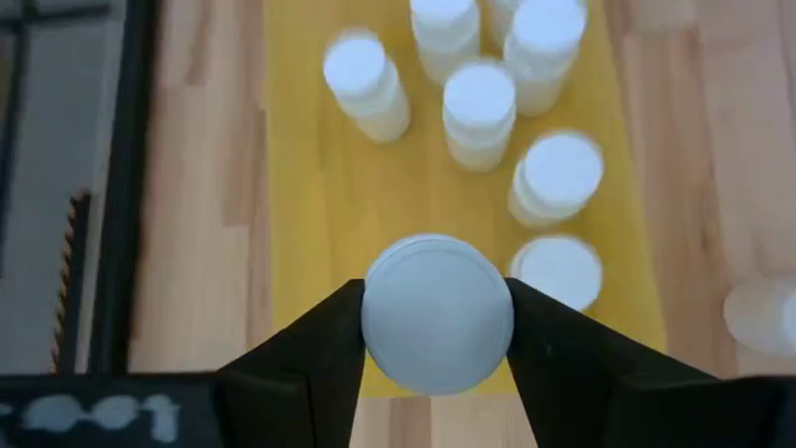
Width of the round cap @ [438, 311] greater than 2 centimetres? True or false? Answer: True
